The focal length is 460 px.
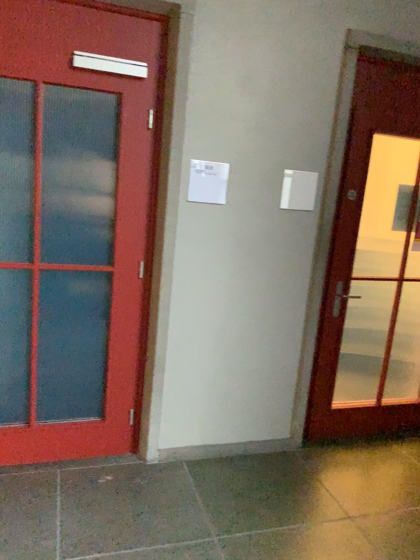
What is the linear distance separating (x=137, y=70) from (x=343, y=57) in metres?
1.14

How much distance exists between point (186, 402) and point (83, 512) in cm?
77

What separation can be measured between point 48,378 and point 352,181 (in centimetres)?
208

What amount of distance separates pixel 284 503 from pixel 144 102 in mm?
2182

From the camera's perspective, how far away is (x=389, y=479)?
2.70m

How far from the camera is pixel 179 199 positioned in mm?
2422

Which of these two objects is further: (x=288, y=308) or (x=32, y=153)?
(x=288, y=308)

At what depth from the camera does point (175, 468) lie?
264 centimetres

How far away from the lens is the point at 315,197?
267cm

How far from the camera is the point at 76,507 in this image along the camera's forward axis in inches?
88.7

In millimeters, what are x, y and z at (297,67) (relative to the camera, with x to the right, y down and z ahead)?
(471, -1098, 2475)

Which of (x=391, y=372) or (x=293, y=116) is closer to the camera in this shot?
(x=293, y=116)

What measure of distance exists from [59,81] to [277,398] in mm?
2138

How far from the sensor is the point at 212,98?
2377 millimetres

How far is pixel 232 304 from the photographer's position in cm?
265

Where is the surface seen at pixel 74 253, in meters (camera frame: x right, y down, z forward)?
(-0.70, -0.10, 2.42)

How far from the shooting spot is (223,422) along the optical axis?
2803mm

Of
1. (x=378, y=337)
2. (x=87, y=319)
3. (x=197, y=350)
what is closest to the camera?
(x=87, y=319)

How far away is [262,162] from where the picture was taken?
253 cm

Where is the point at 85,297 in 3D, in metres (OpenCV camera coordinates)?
(-0.65, 0.13, 2.45)

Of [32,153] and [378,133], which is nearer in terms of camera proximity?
[32,153]

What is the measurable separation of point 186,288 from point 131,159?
0.74 m

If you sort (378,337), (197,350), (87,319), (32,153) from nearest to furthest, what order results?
(32,153), (87,319), (197,350), (378,337)
